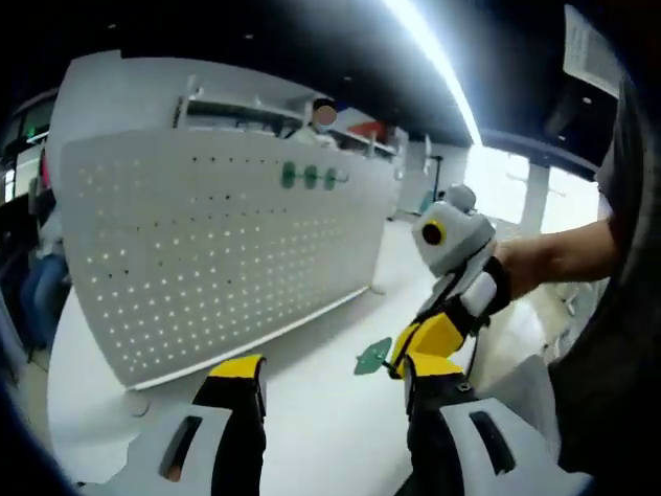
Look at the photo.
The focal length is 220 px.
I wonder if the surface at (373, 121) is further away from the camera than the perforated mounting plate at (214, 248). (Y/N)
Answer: Y
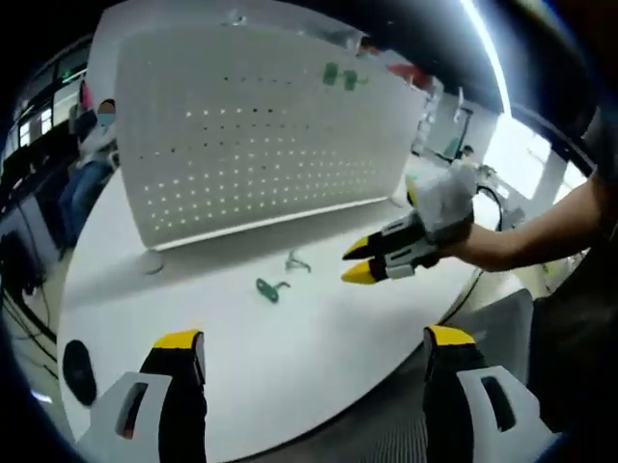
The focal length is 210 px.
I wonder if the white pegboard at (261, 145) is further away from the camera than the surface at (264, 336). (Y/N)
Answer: Y
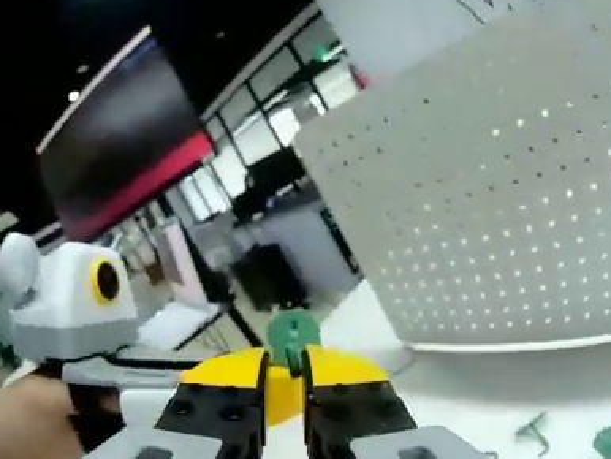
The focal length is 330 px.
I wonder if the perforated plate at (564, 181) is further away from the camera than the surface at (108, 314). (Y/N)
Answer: Y
